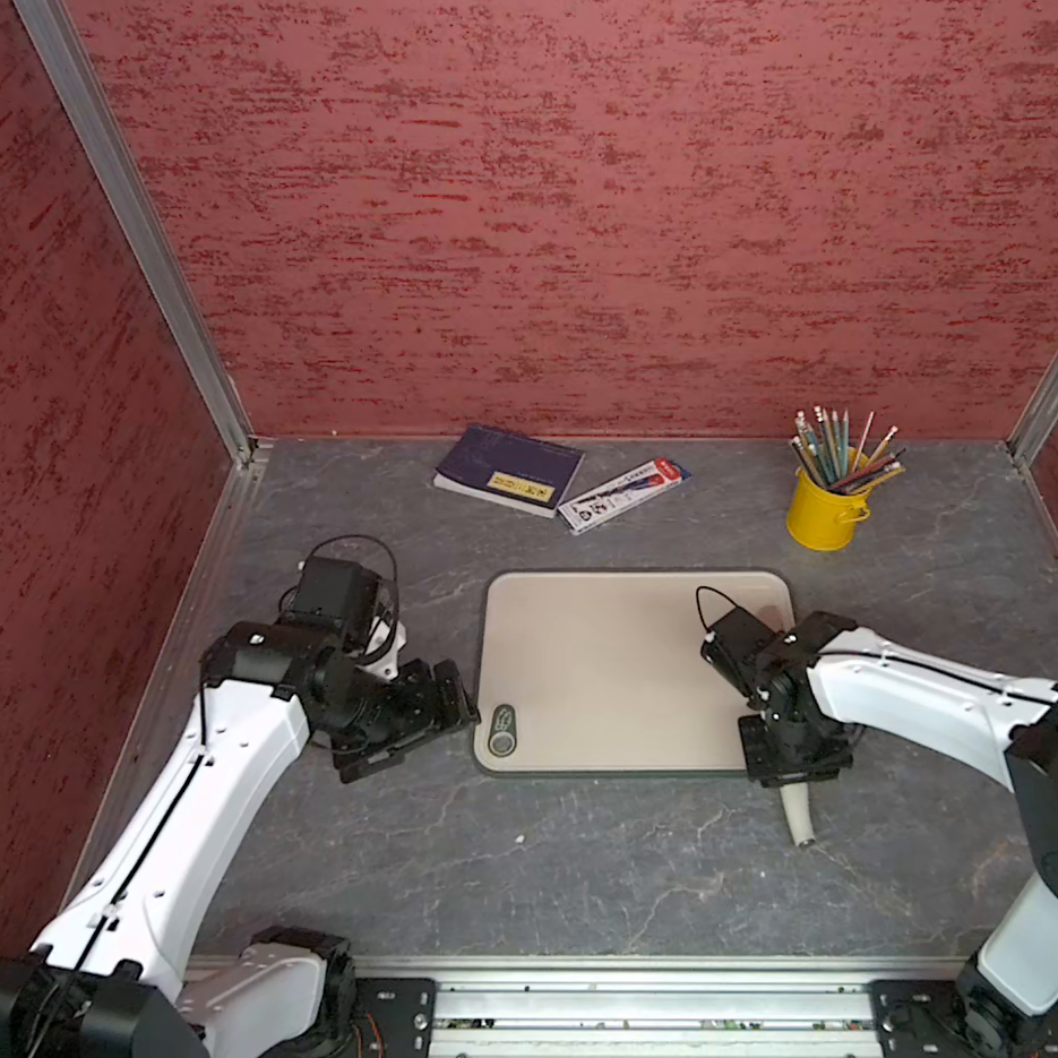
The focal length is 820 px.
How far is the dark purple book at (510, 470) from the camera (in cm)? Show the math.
Actual size ≈ 18.9 cm
Opposite edges: (448, 455), (571, 486)
Size in pixels = √((571 - 448)² + (486 - 455)²) = 127 px
Distance from the camera = focal length × actual size / size in pixels = 820 × 18.9 / 127 = 122.0 cm
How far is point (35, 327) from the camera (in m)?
0.816
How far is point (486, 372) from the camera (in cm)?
117.3
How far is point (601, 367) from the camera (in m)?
1.171
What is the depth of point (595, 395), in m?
1.206
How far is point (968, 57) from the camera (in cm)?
84.3
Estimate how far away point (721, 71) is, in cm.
85.2
